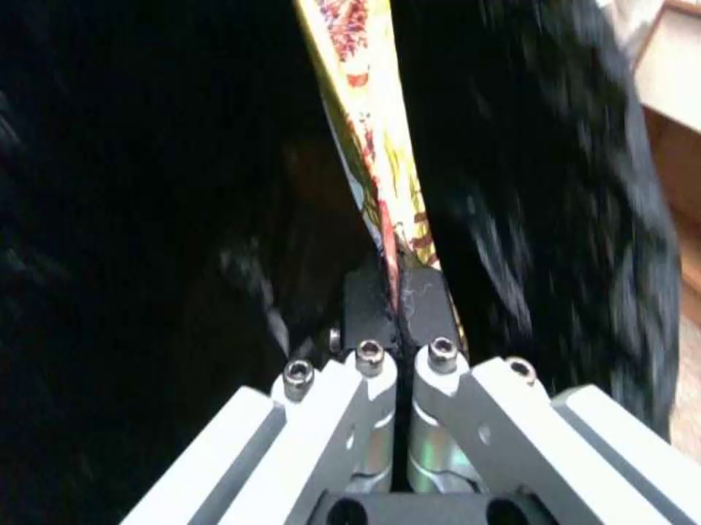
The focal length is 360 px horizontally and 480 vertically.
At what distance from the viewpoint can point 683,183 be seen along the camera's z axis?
38.86 inches

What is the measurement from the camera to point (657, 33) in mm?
808

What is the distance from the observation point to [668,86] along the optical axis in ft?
2.641

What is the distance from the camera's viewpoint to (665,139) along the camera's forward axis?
101.6 centimetres

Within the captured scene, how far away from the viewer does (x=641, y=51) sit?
32.95 inches

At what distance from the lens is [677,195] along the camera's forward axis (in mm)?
997

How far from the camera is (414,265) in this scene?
0.119 meters

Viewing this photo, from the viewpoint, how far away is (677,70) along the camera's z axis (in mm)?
786
